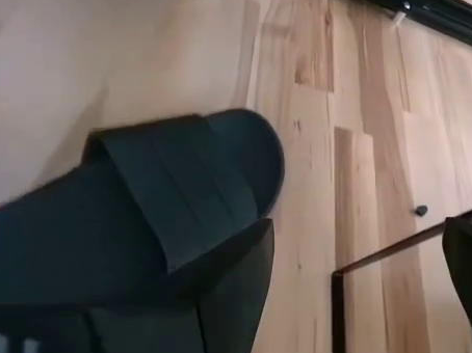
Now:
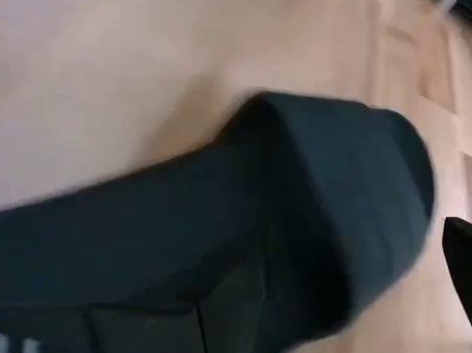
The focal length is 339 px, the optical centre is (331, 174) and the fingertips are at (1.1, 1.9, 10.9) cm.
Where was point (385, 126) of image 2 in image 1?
[221, 130]
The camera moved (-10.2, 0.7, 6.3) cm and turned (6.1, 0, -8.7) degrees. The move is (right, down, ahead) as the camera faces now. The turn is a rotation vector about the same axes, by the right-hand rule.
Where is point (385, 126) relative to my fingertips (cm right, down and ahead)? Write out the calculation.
Match in image 1: (221, 130)
Lens distortion: small
Without the rotation = (221, 130) rotated by (-6.1, 0, 8.7) degrees = (227, 150)
Disparity in x = 227 - 385 = -158 px
Pixels from centre = 227 - 331 = -104 px
Depth = (focal length * move right - pixels from centre * move ahead) / disparity = (339 * (-10.2) - (-104) * 6.3) / (-158) = (-3457.8 - (-655.2)) / (-158) = -2802.6 / (-158) = 17.7 cm
Right of the camera = (x - centre x) * depth / focal length = (385 - 331) * 17.7 / 339 = 2.8 cm
Down from the camera = (y - centre y) * depth / focal length = (126 - 174) * 17.7 / 339 = -2.5 cm
Offset = (right, down, depth) - fingertips = (2.8, -2.5, 17.7) - (1.1, 1.9, 10.9) = (1.7, -4.4, 6.8) cm
Between the fingers? no
